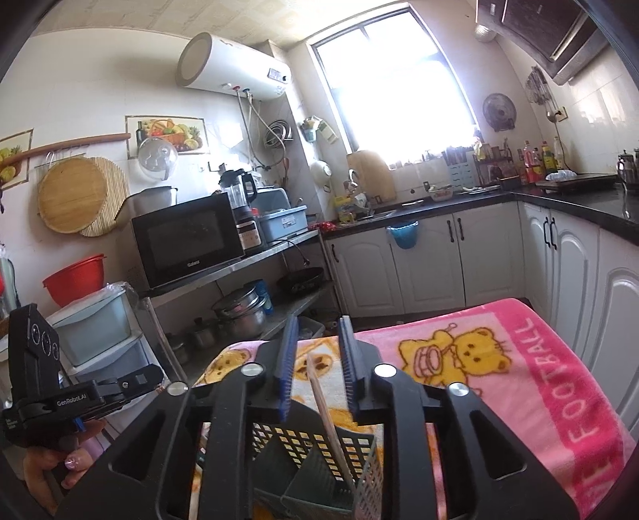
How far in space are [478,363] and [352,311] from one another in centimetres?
139.5

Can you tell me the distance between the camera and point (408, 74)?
1.536 meters

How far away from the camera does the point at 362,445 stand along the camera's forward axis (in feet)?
0.550

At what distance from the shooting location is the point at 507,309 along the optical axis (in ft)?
1.370

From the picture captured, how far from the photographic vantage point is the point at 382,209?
6.060ft

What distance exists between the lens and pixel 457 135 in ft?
4.972

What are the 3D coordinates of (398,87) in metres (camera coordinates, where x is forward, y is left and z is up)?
(1.619, -0.697, 1.501)

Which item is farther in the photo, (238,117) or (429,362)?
(238,117)

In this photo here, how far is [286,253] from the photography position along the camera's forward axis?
5.945 feet

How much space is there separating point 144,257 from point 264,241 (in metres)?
0.631

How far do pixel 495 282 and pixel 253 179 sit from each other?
57.79 inches

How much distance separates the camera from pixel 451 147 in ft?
4.949

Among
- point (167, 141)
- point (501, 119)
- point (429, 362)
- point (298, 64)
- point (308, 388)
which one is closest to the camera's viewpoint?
point (429, 362)

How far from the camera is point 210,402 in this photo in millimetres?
69

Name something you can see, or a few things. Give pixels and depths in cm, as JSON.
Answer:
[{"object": "dark green perforated utensil caddy", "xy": [320, 460], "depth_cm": 17.3}, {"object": "pink bear-print blanket", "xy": [499, 360], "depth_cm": 29.9}]

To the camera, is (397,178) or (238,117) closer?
(238,117)

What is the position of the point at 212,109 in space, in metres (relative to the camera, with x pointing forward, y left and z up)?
(1.388, 0.749, 1.099)

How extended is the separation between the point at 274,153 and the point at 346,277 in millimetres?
1103
